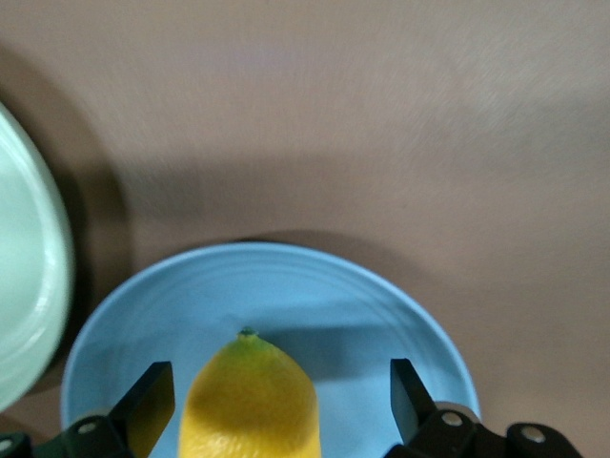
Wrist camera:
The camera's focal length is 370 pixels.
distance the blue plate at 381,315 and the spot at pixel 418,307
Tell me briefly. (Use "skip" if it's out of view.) Estimated: 2.0 cm.
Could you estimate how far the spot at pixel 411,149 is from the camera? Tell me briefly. Somewhere near 16.2 cm.
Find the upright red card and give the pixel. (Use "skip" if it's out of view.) skip
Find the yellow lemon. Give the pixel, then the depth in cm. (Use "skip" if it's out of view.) 253,400, 13.7 cm
